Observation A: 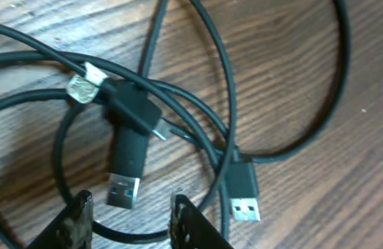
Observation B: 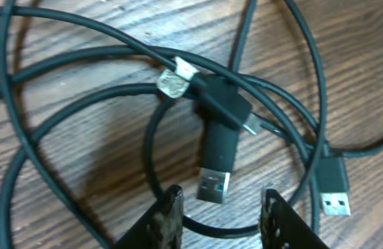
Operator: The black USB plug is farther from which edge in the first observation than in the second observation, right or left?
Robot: Right
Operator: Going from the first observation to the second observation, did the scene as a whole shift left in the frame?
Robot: No
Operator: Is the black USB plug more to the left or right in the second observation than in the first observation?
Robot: Right
